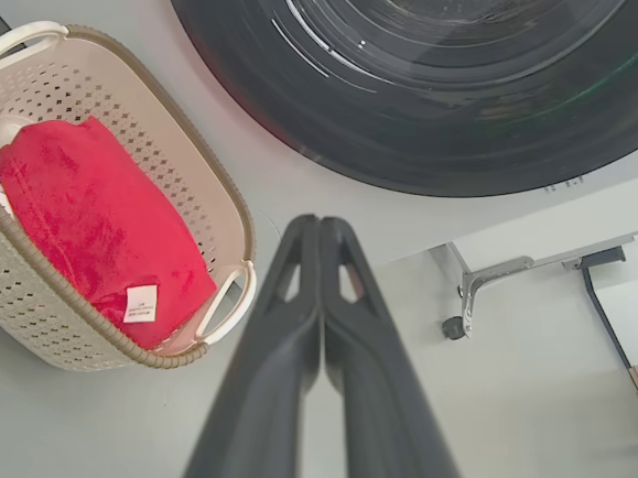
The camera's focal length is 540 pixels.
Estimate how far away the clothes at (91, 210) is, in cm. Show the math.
Real size ≈ 20.0 cm
Endpoints: (21, 129), (187, 321)
Size in pixels = √((187 − 21)² + (321 − 129)²) = 254 px
Depth = focal length × real size / size in pixels = 540 × 20.0 / 254 = 42.5 cm
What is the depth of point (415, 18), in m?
0.48
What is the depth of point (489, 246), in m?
1.32
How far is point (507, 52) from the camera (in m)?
0.47
